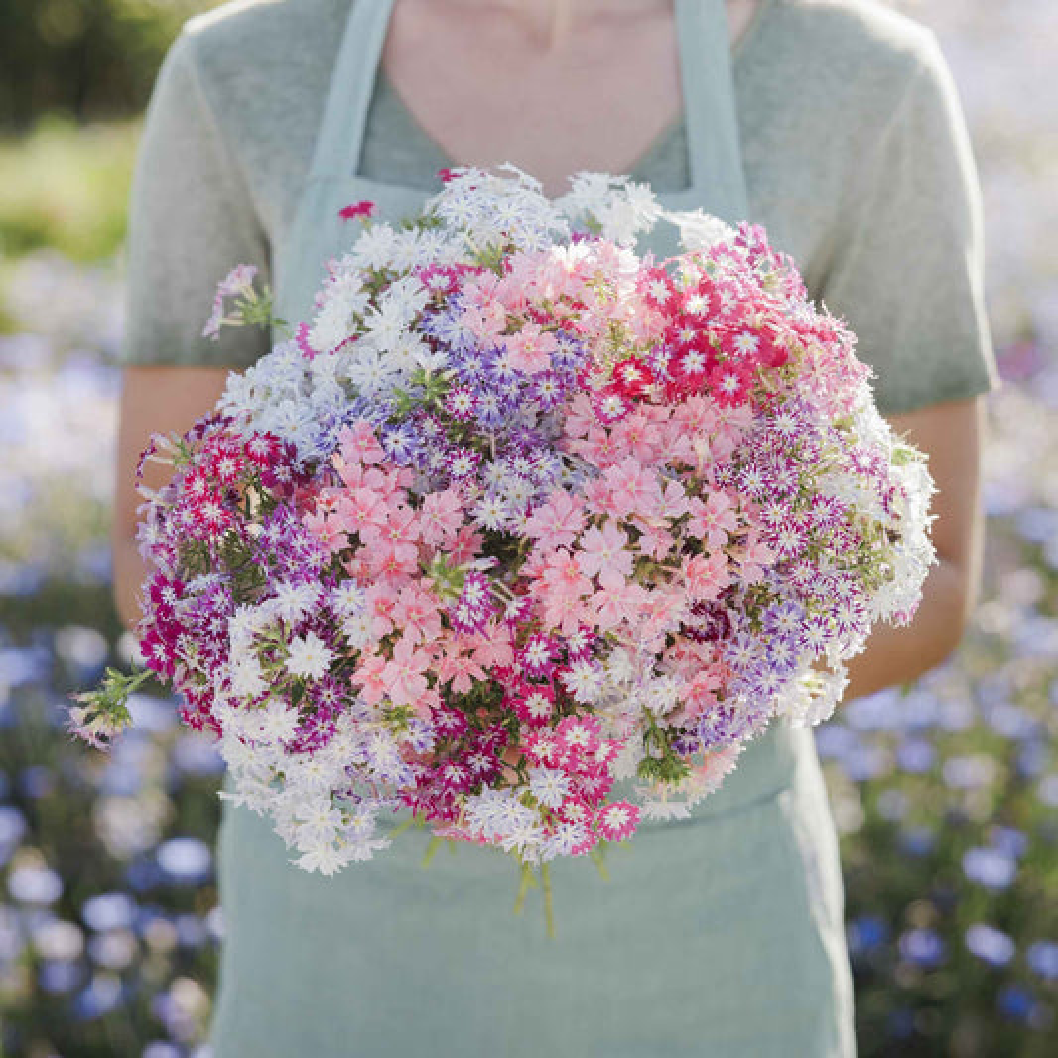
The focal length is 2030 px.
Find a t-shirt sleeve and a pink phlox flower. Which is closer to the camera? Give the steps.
T-shirt sleeve: at (916, 253), depth ≈ 102.3 cm
Pink phlox flower: at (407, 673), depth ≈ 75.1 cm
Comparison: 75.1 < 102.3
Closer: pink phlox flower
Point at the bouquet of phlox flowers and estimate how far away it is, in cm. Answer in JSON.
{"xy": [525, 525], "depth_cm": 76.3}
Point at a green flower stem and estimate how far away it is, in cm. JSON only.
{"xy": [548, 898], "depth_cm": 84.8}
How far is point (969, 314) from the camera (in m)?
1.036
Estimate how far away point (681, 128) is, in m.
1.029
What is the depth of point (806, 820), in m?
1.087
